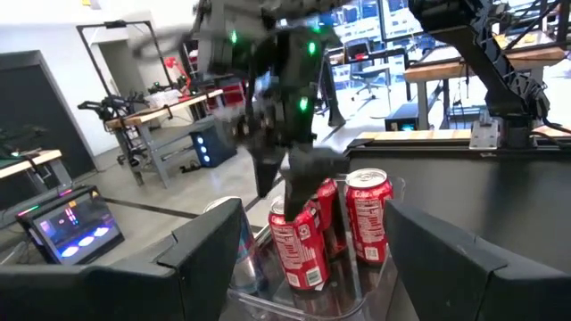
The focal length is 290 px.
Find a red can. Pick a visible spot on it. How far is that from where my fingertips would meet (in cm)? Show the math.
Where the fingertips would meet: pixel (315, 213), depth ≈ 11.0 cm
Red can: pixel (369, 187), depth ≈ 36.0 cm
Forward = object depth - fingertip depth = 36.0 - 11.0 = 25.0 cm
Right of the fingertips ≈ 9.1 cm
Down from the fingertips ≈ 1.2 cm
Distance = √(forward² + right² + down²) = √(25.0² + 9.1² + 1.2²) = 26.6 cm
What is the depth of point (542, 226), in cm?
39.8
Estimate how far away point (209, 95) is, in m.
3.602
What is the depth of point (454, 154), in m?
0.651
